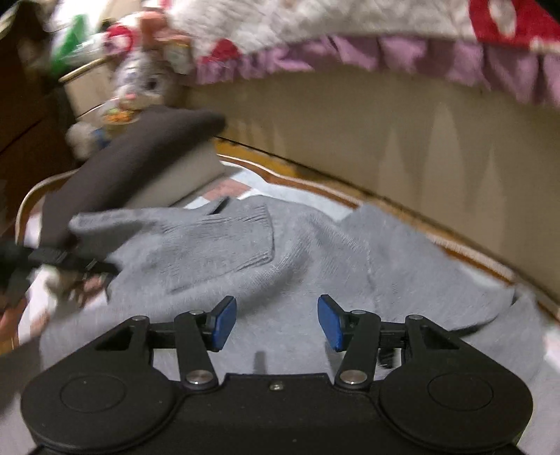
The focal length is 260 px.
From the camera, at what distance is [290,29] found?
25.9cm

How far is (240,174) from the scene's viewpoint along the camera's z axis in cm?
38.7

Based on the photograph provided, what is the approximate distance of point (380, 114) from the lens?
293mm

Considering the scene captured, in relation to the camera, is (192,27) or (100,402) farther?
(192,27)

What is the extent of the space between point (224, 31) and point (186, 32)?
172 millimetres

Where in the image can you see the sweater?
(280, 258)

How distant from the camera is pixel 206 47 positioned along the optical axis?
414 mm

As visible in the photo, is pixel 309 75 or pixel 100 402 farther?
pixel 309 75

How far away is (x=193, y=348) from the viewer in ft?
0.229

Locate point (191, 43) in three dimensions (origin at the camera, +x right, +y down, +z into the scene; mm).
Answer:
(-195, -456, 438)

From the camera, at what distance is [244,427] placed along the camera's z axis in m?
0.041

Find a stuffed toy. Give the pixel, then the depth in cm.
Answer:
(143,84), 54.1 cm

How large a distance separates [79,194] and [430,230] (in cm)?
47.4

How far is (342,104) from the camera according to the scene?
32.4cm

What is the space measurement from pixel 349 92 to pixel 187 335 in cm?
35.2

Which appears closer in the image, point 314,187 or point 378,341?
point 378,341

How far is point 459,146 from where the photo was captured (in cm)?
23.6

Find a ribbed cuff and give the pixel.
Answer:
(245, 231)

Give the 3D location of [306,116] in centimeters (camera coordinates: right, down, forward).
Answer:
(4.8, -20.6, 38.4)

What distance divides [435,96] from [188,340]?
326mm

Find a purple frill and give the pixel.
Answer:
(385, 55)
